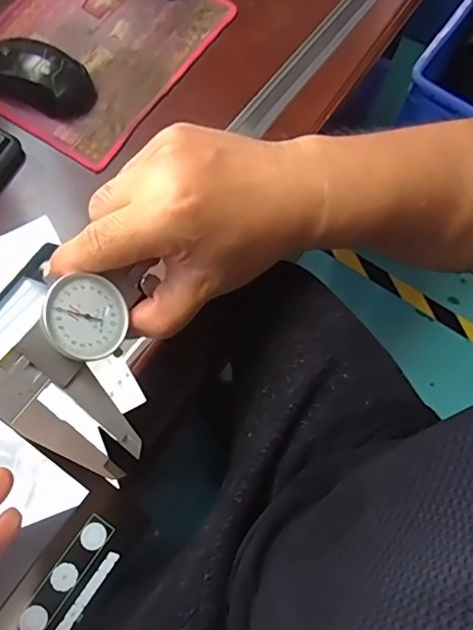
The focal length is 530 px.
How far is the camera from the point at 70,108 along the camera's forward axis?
1.813 ft

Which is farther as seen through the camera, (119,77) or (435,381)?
(435,381)

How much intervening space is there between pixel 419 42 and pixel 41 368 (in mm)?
1525

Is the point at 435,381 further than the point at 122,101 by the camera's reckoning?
Yes

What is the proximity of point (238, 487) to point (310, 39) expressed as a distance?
1.307ft

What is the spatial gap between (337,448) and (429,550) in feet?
0.741

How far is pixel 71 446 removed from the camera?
250 mm

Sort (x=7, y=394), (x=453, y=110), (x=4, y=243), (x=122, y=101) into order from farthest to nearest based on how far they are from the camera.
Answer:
(x=453, y=110), (x=122, y=101), (x=4, y=243), (x=7, y=394)

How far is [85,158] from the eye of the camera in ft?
1.772

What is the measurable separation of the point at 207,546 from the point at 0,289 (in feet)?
1.047

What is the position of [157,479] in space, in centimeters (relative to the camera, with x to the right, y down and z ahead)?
(-15.9, 33.1, 101.8)

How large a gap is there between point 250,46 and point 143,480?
746 millimetres

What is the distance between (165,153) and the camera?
0.833 feet

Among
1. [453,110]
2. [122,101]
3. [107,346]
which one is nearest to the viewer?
[107,346]

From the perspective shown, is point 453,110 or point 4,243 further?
point 453,110

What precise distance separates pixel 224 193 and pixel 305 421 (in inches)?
14.22

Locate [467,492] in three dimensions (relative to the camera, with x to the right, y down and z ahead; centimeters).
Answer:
(13.0, 10.2, 30.5)

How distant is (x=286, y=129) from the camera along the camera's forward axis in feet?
2.220

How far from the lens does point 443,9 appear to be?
143.8cm

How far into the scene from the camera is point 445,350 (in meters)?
1.186

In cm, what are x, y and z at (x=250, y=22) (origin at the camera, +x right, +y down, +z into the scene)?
(1.1, -31.5, 63.8)

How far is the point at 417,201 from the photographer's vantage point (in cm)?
30.1

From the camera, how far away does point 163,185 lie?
0.812 feet
